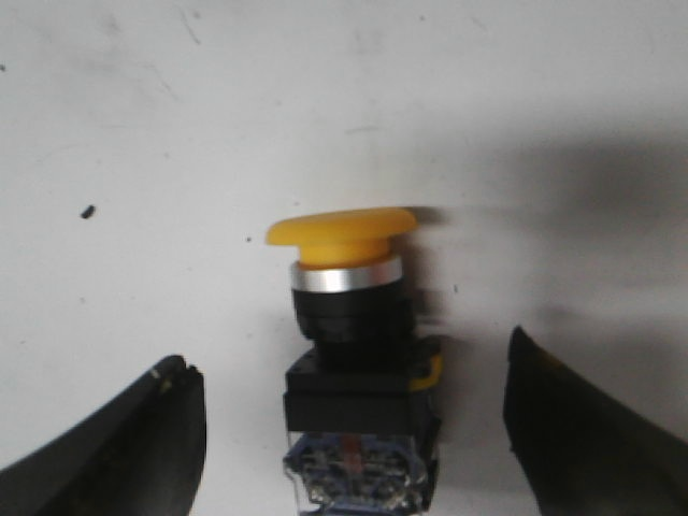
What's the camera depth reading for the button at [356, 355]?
13.2 centimetres.

